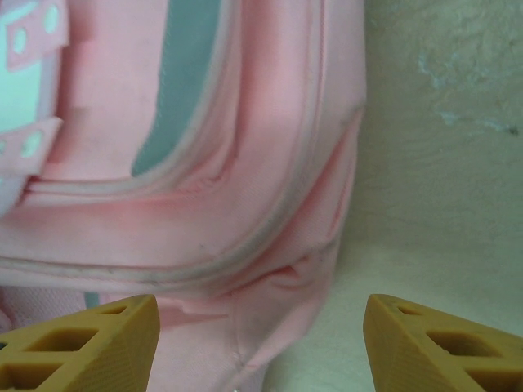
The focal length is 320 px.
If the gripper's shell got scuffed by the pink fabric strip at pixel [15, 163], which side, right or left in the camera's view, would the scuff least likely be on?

right

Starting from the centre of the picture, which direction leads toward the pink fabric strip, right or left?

left

